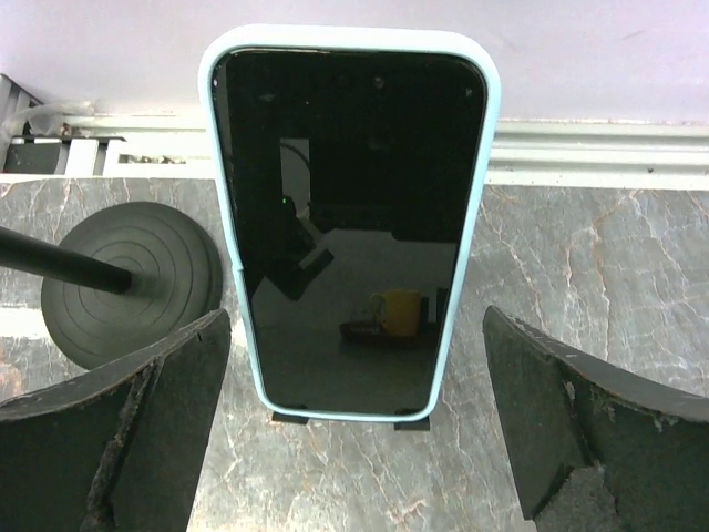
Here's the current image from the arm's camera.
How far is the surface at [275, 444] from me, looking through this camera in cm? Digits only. 25.7
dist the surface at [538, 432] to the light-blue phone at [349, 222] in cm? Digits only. 7.5
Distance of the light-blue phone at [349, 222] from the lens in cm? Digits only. 12.9
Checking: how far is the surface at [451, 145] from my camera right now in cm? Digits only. 11.3
